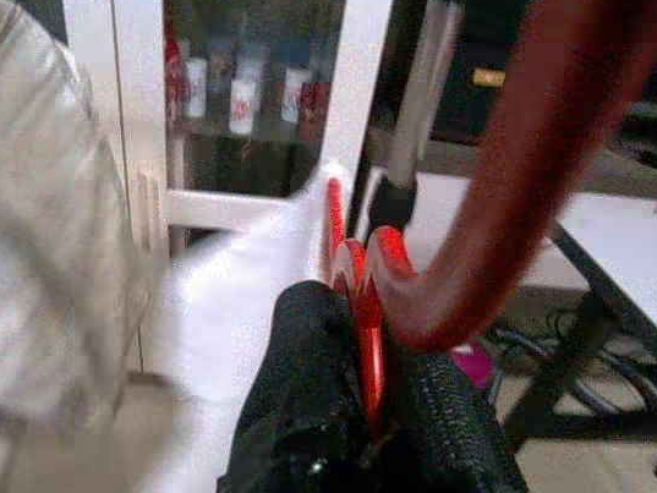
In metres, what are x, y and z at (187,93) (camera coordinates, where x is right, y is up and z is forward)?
(-0.214, 0.232, 0.746)

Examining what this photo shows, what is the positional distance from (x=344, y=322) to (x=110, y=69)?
0.722 metres

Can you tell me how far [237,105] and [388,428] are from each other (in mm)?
765

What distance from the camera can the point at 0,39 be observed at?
33.1 cm

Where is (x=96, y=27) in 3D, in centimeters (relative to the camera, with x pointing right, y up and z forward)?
(-30.6, 28.8, 64.2)

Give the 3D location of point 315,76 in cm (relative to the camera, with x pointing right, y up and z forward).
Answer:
(-2.1, 25.5, 74.8)

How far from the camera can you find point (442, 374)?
0.064m

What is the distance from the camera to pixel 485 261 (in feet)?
0.164

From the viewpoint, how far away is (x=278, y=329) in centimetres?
7.4

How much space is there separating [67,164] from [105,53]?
36.2 cm

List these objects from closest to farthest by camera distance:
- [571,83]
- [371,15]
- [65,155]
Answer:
[571,83], [65,155], [371,15]

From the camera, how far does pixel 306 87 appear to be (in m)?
0.760

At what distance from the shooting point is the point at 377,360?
0.069m

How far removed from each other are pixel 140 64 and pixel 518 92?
735 millimetres

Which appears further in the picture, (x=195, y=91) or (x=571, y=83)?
(x=195, y=91)

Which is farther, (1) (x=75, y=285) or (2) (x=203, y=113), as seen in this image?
(2) (x=203, y=113)

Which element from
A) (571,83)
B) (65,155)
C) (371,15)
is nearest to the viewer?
(571,83)

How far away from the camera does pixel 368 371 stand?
68 mm

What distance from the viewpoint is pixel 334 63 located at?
73.0 centimetres

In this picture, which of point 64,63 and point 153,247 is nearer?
point 64,63

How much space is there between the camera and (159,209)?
80.7 centimetres

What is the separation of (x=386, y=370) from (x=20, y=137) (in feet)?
1.195

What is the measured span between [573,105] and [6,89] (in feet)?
1.287
